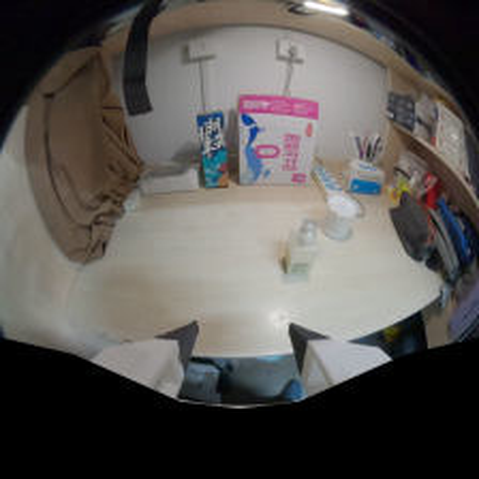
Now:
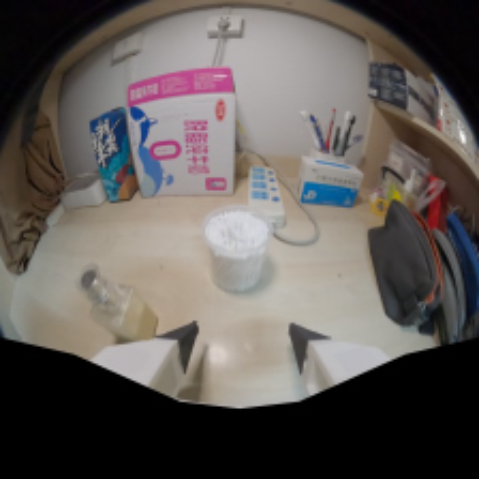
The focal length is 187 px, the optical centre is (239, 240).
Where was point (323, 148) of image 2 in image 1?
[360, 156]
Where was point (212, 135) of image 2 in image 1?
[302, 146]
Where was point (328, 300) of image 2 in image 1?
[378, 243]
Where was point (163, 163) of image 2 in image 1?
[264, 161]
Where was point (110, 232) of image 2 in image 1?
[228, 209]
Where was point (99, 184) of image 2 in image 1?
[196, 173]
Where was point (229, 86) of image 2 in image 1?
[316, 115]
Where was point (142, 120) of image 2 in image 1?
[251, 126]
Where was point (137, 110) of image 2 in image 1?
[249, 117]
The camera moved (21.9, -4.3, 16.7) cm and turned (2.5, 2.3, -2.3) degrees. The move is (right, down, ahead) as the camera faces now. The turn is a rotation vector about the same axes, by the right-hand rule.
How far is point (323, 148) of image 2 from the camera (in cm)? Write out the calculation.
Match in image 1: (360, 156)
Lens distortion: too large to triangulate
Depth by eye ≈ 35.2 cm
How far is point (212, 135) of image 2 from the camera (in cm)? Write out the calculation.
Match in image 1: (302, 146)
Lens distortion: too large to triangulate
Depth by eye ≈ 30.9 cm
